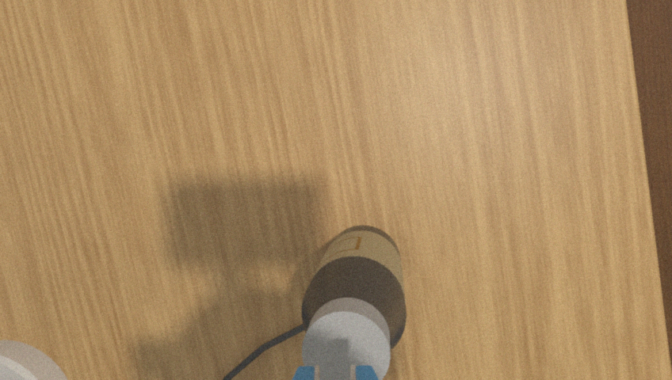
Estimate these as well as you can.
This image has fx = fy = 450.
lens-to-spot at <144, 40> distance: 26 centimetres.
the bottle at <354, 305> z-depth: 16 centimetres.
range to the spot at <315, 218>: 26 centimetres.
depth to the spot at <133, 288>: 28 centimetres.
